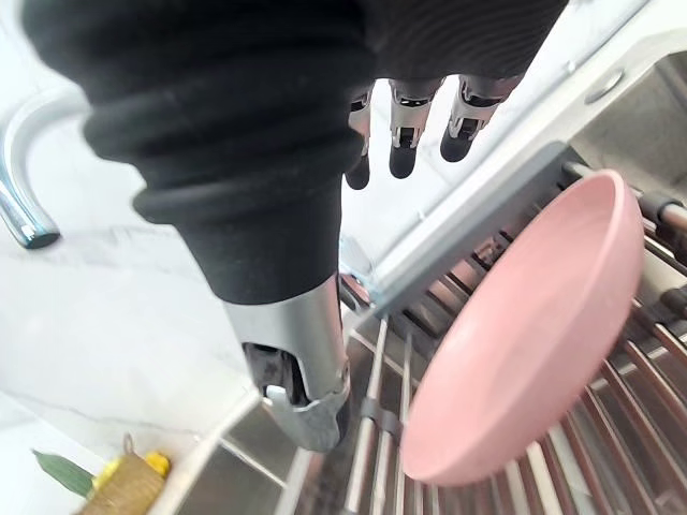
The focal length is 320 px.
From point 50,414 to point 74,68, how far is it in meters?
0.822

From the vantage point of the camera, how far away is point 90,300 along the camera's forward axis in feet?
1.794

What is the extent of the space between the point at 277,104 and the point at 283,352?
5.2 cm

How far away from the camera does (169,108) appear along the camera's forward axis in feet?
0.136

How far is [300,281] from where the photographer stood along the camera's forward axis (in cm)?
6.3

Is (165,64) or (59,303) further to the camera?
(59,303)

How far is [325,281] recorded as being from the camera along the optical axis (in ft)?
0.221

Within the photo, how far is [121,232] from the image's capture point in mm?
512

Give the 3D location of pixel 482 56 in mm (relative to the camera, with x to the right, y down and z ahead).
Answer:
(30, -44, 67)

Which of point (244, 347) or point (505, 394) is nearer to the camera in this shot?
point (244, 347)

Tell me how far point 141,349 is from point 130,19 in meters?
0.658

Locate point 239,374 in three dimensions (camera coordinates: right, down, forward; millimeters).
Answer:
(-178, 194, 603)

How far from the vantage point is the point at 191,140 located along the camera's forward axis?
0.044m

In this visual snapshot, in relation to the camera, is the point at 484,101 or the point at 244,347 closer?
the point at 244,347

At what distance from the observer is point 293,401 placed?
0.273 feet

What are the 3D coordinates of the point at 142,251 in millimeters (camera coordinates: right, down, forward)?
(-316, -32, 528)

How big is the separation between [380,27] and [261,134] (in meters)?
0.030

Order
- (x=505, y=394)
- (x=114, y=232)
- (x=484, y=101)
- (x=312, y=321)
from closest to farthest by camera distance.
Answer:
(x=312, y=321), (x=484, y=101), (x=505, y=394), (x=114, y=232)

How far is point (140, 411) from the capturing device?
61.7cm

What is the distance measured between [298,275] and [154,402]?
69.2 centimetres

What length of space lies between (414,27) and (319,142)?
30 millimetres

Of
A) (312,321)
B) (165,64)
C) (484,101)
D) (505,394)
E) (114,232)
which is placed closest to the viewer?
(165,64)

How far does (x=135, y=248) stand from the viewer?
0.525 meters
